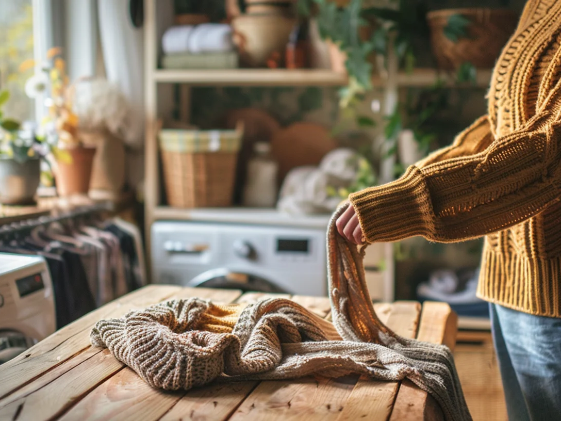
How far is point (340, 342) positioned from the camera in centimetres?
112

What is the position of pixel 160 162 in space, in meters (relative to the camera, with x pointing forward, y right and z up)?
(2.83, -0.52, 0.21)

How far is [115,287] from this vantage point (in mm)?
2298

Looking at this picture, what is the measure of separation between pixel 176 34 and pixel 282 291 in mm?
1148

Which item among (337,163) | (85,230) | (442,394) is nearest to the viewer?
(442,394)

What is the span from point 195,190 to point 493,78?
168cm

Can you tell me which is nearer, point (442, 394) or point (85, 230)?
point (442, 394)

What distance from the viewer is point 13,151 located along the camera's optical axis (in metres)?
2.17

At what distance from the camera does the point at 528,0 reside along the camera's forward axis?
1288 millimetres

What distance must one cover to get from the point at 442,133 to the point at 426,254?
0.53 metres

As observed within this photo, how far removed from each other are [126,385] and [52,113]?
1.74 m

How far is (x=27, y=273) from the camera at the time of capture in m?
1.56

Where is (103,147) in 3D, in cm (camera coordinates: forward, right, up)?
(271, -73, 26)

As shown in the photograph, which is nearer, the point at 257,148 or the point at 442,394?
the point at 442,394

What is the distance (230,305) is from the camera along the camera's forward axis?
1337 millimetres

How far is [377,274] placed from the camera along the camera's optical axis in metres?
2.59

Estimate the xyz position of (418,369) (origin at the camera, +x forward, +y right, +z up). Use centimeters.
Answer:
(105, 22, -26)

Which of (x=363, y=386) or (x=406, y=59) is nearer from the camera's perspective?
(x=363, y=386)

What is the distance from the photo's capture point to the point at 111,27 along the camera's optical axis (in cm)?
277

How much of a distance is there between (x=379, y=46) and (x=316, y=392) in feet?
5.61

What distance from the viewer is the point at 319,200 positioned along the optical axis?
2.60 meters

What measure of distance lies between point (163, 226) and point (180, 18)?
928 millimetres

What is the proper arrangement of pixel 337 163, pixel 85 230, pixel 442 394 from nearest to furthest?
pixel 442 394 → pixel 85 230 → pixel 337 163
